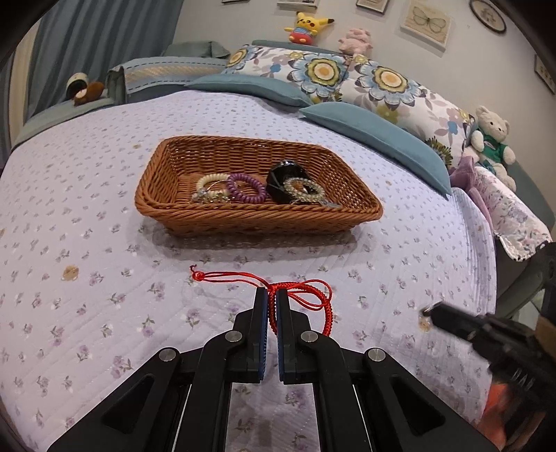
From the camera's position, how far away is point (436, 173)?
0.559 metres

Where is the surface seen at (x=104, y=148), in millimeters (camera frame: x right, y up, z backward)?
(-375, 198, -333)

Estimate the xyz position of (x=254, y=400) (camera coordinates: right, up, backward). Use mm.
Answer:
(-14, -116, -120)

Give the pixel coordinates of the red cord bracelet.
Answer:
(306, 296)

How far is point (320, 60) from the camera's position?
0.771 metres

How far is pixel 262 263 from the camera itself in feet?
0.738

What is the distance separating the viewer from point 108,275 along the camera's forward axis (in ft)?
0.512

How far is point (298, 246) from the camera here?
257 millimetres

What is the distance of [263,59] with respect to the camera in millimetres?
855

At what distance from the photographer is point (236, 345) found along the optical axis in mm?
73

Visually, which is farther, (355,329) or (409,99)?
(409,99)

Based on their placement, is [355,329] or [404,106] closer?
[355,329]

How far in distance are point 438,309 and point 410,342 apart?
90mm

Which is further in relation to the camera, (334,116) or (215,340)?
(334,116)

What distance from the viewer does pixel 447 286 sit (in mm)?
250

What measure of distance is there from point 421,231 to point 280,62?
103.2 cm

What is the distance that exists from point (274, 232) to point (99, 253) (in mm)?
202

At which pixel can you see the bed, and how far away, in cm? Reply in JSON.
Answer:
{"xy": [399, 264], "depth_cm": 26.5}

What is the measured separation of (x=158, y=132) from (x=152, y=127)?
61 millimetres
